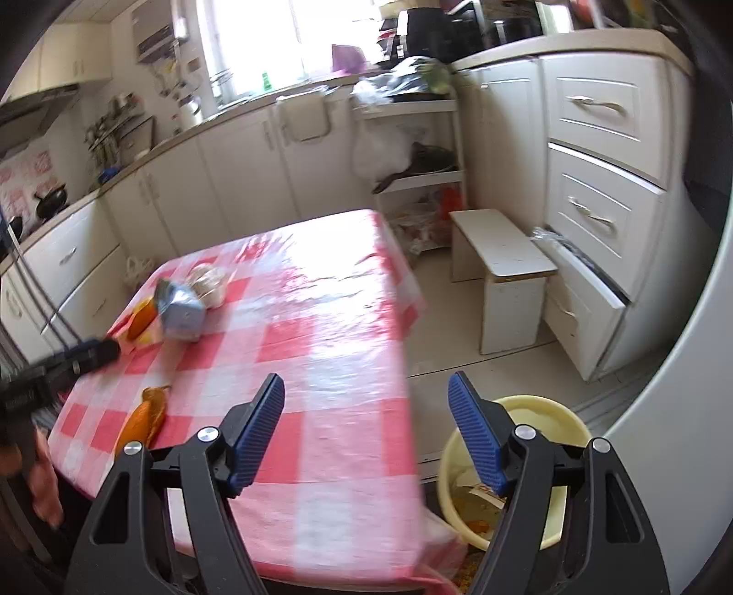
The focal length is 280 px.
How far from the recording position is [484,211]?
0.80 metres

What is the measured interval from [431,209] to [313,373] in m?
1.05

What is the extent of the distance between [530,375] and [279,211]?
1.19m

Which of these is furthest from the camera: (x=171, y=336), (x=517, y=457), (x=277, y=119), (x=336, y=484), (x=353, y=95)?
(x=277, y=119)

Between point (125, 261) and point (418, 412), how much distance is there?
171.6cm

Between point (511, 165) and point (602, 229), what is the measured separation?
1.272ft

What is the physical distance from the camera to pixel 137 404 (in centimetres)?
21.7

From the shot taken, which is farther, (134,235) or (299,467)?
(134,235)

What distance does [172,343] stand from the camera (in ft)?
0.96

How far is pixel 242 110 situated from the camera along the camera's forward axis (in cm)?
88.9

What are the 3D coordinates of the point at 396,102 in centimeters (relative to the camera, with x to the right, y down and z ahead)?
(9.7, -68.0, 75.6)

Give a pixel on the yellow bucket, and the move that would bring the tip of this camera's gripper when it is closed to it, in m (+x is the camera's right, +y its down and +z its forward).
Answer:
[564, 421], offset (0.274, 0.124, 0.169)

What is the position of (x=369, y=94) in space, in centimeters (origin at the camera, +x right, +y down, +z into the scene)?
(1.0, -67.7, 71.2)

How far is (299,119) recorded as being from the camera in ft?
2.81

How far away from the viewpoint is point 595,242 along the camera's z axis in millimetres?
420

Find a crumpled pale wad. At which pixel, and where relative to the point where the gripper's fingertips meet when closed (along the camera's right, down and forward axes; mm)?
(209, 279), offset (-205, -72, 194)

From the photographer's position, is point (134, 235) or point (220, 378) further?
point (134, 235)

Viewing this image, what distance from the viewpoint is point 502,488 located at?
57mm

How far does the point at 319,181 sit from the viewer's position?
112.2cm
